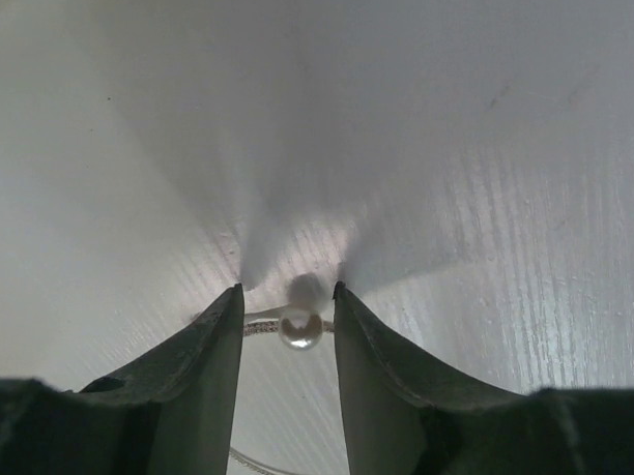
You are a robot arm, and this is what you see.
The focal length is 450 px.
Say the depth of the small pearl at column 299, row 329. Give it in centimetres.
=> 15.9
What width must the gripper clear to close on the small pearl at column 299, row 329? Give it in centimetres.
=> 1.5
